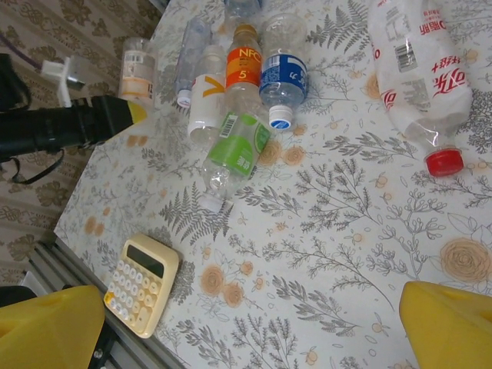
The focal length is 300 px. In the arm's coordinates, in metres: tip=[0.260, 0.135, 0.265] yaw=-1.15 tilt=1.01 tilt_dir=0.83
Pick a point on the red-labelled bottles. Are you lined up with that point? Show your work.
Red-labelled bottles: pixel (419, 54)
Spot straight below the gripper: (390, 316)
Error right in the picture ≈ 0.090 m
Error up in the picture ≈ 0.260 m
Picture right, in the arm's axes = (cos(yaw), sin(yaw)) = (cos(-1.15), sin(-1.15)) = (0.408, -0.913)
Picture up, in the arm's axes = (-sin(yaw), cos(yaw)) = (0.913, 0.408)
Move = error right × picture right + error up × picture up = 0.090 × (0.408, -0.913) + 0.260 × (0.913, 0.408) = (0.274, 0.024) m
New position = tip + move = (0.260, 0.135) + (0.274, 0.024) = (0.534, 0.159) m
Length of the move = √(0.274² + 0.024²) = 0.275 m
Lined up (within 0.02 m)? 0.275 ≥ 0.02, so no
